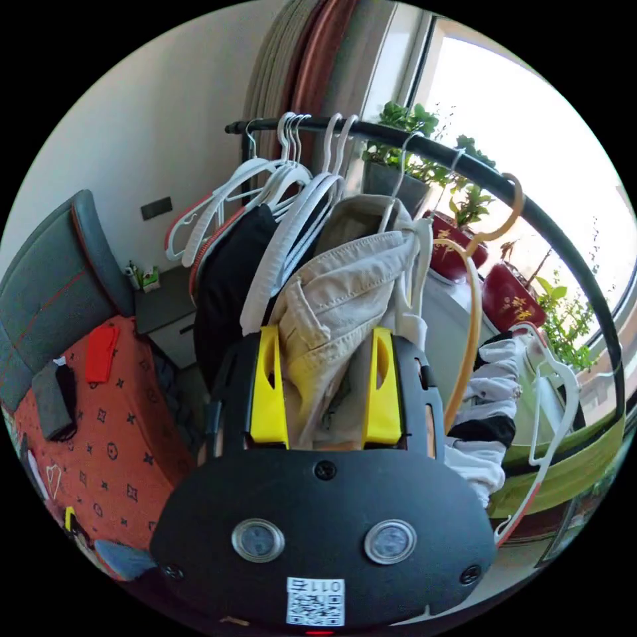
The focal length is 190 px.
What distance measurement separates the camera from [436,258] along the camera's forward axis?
27.14 inches
